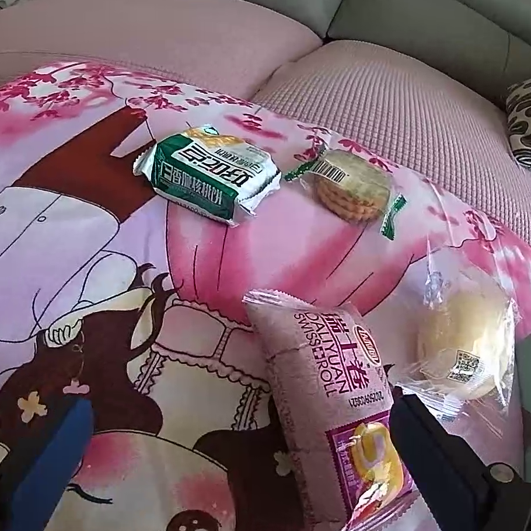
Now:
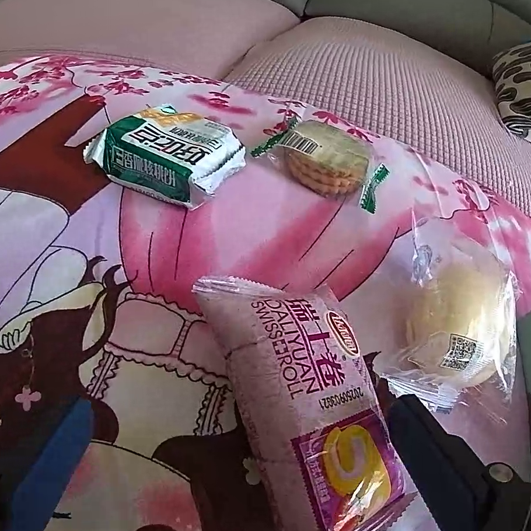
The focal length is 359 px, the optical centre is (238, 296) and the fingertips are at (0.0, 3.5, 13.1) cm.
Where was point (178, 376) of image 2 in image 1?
[219, 376]
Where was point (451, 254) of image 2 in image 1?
[460, 280]
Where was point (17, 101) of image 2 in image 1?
[58, 106]
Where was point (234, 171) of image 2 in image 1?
[269, 194]
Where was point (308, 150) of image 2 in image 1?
[337, 179]
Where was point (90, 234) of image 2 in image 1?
[139, 242]
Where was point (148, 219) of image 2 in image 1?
[193, 232]
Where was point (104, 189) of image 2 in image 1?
[150, 201]
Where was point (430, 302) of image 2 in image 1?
[440, 323]
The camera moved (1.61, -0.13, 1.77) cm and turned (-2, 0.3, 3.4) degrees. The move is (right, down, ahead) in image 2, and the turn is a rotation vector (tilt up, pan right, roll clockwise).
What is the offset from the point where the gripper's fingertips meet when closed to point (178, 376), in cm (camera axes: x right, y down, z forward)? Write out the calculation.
In image 1: (219, 376)
Lens distortion: small
With the camera's turn undone = (219, 376) rotated by (2, -0.3, -3.4) degrees = (222, 364)
Parallax in x = 222 - 178 = 44 px
Pixels from centre = 222 - 238 = -16 px
Depth = (focal length · move right - pixels from centre · move ahead) / parallax = (359 · 1.61 - (-16) · 1.77) / 44 = (577.99 - (-28.32)) / 44 = 606.31 / 44 = 13.8 cm
Right of the camera ≈ -2.4 cm
Down from the camera ≈ 3.2 cm
Offset = (right, down, depth) - fingertips = (-2.4, 3.2, 13.8) - (0.0, 3.5, 13.1) = (-2.4, -0.3, 0.7) cm
Between the fingers? maybe
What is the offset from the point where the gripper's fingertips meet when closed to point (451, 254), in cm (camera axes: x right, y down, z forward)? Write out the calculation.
In image 1: (460, 280)
Lens distortion: too large to triangulate
Estimated depth ≈ 14.4 cm
Right of the camera ≈ 9.8 cm
Down from the camera ≈ -1.9 cm
Offset = (right, down, depth) - fingertips = (9.8, -1.9, 14.4) - (0.0, 3.5, 13.1) = (9.8, -5.4, 1.3) cm
Between the fingers? no
